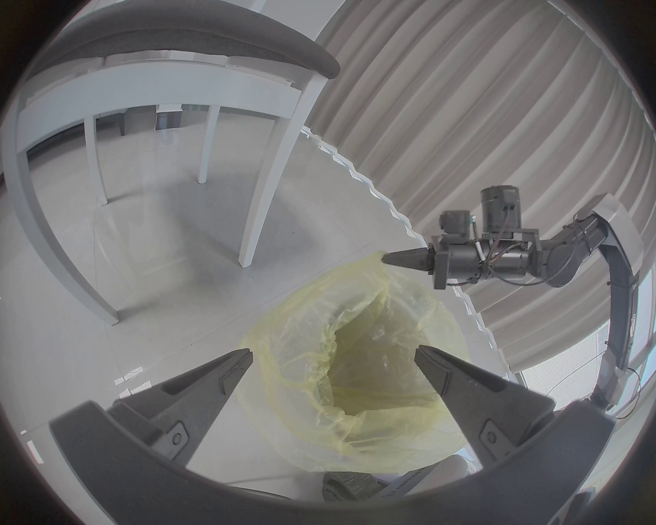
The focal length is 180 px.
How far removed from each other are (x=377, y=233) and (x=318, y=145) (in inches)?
41.46

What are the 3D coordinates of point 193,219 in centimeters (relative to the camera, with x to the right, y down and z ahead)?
(-39.0, -12.7, 43.1)

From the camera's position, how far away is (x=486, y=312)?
104.6cm

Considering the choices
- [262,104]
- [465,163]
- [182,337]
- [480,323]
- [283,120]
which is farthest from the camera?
[480,323]

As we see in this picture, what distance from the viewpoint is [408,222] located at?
125.6 cm

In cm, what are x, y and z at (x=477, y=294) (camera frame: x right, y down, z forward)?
(110.8, 22.8, 106.5)

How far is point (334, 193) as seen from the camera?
941 millimetres

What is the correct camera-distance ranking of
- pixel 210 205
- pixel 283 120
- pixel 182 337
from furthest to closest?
pixel 210 205, pixel 182 337, pixel 283 120

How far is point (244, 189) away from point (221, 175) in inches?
4.63

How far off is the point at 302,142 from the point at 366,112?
549mm

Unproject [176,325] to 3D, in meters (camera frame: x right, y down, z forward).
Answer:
(-0.311, 0.127, 0.282)

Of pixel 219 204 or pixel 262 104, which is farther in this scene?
pixel 219 204

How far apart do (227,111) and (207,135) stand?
1093 mm

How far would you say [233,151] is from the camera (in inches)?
28.16

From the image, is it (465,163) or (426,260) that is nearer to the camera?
(426,260)

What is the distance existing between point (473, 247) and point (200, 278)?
0.525 metres

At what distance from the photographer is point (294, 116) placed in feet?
0.627

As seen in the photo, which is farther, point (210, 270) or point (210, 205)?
point (210, 205)

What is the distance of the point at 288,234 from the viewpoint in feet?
1.935

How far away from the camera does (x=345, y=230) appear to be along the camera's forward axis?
77.7 centimetres

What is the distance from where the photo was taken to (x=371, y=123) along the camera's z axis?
3.743 ft

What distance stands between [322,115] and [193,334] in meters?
1.811

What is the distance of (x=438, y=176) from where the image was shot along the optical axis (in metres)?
1.001
